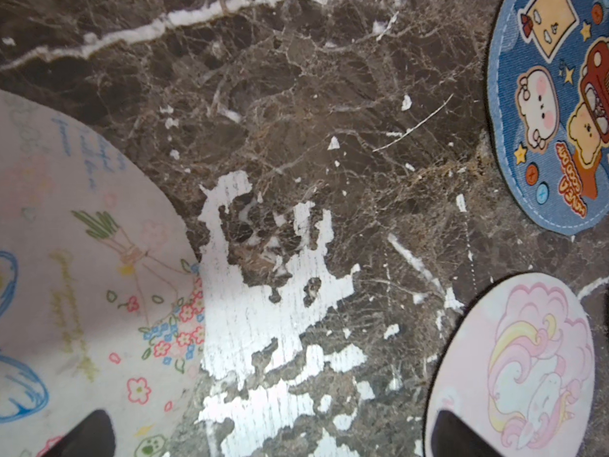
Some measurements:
how far sideways is the blue coaster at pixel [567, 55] from the tool tip
Use meters. Answer in a sentence.
Answer: It's 0.204 m right.
how far do I still have to push forward to be even with the blue coaster
Use meters. Tell me briefly.
Answer: 0.195 m ahead.
in the cam frame, jaws up or down toward the blue coaster
Answer in a sentence.
Answer: Head up to aim at the blue coaster.
